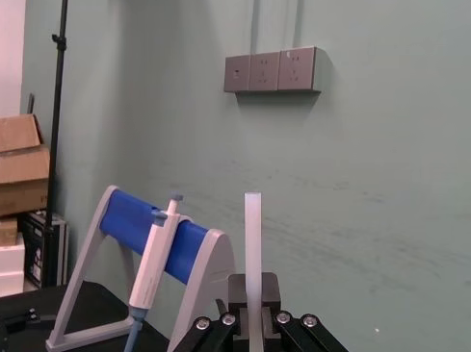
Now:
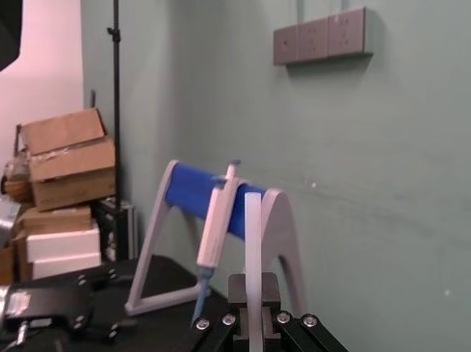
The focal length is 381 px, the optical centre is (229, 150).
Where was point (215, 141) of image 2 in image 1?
[158, 162]
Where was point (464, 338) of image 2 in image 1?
out of view
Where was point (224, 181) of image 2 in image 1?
[165, 217]
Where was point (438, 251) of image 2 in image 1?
[371, 289]
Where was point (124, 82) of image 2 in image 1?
[67, 90]
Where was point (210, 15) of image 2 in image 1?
[163, 33]
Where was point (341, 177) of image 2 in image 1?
[283, 209]
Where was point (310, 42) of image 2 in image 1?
[261, 74]
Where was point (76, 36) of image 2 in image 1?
[18, 35]
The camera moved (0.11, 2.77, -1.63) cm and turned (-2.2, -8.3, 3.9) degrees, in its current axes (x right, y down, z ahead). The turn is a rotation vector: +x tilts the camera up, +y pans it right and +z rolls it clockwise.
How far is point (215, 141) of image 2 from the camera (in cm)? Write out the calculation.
In image 1: (158, 162)
Lens distortion: small
Without the rotation = (158, 162) rotated by (2.2, 8.3, -3.9) degrees = (214, 150)
Disparity in y = 150 - 141 = 9 px, too small to triangulate
Depth ~ 123.5 cm
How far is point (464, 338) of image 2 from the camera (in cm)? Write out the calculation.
In image 1: out of view, so can't triangulate
Depth ~ 63.7 cm
